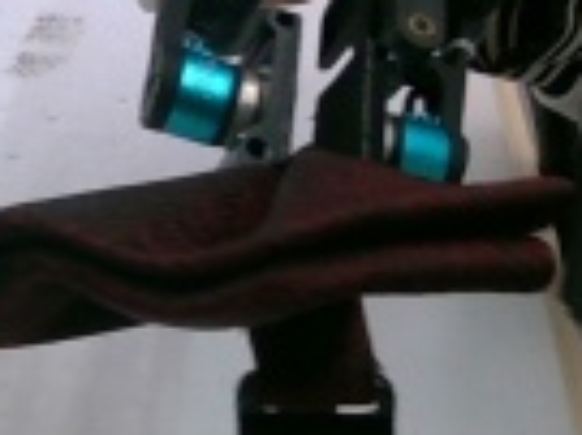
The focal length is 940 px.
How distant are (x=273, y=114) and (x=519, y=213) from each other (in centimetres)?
7.4

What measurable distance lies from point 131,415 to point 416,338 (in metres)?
0.107

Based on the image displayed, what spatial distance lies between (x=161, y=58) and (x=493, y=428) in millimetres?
205

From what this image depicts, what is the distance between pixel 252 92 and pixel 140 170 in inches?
8.17

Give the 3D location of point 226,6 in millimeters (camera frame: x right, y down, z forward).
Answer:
(-12, -39, 169)

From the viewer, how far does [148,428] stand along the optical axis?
289 millimetres

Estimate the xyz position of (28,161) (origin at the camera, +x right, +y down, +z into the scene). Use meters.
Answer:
(-0.102, -0.022, 0.354)

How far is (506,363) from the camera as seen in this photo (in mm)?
344

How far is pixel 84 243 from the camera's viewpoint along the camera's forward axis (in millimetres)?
102

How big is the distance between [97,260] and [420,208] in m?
0.040

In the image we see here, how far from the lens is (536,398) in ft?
1.103

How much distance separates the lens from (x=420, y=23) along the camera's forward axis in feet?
0.592

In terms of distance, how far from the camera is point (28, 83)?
0.385 metres

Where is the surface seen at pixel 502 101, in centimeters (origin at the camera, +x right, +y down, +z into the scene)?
(9.9, -5.7, 45.8)

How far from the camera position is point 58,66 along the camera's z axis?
397 millimetres

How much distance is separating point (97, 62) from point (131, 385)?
0.167 meters

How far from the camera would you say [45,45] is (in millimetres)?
406

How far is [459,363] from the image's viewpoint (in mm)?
338
